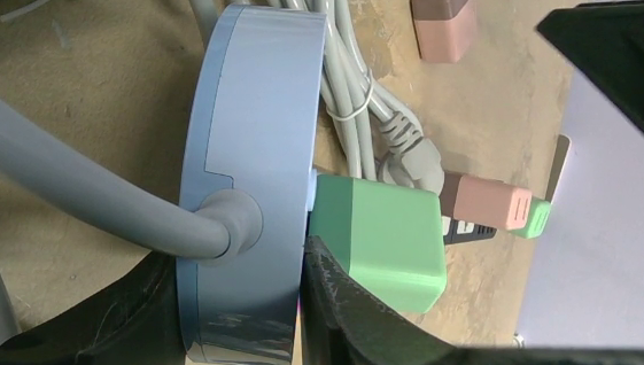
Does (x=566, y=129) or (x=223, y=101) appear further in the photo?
(x=566, y=129)

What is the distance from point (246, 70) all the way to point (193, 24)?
81mm

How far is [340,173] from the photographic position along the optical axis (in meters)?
0.28

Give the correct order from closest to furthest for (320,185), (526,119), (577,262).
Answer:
(320,185) → (526,119) → (577,262)

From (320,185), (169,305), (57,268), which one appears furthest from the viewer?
(320,185)

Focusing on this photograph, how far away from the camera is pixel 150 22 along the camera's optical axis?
164 mm

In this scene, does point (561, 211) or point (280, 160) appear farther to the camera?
point (561, 211)

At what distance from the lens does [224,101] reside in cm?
10.9

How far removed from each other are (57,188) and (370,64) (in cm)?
23.4

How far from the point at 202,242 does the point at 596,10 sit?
8.75 inches

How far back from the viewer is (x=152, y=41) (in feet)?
0.54

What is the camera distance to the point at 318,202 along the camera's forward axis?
0.577ft

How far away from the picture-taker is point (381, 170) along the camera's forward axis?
26.8 centimetres

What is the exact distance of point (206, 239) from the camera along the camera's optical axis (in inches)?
3.65

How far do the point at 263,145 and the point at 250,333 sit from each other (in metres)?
0.04

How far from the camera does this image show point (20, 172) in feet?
0.22

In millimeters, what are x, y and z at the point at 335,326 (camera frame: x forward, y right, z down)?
(81, 2, 23)

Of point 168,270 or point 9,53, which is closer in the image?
point 168,270

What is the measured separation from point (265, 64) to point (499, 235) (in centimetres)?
49.3

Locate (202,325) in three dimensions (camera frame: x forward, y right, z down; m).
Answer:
(0.116, -0.028, 0.034)

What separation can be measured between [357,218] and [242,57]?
3.10 inches

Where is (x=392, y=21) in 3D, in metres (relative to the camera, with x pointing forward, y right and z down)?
(0.295, 0.041, -0.096)

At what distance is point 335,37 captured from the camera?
19.8 cm
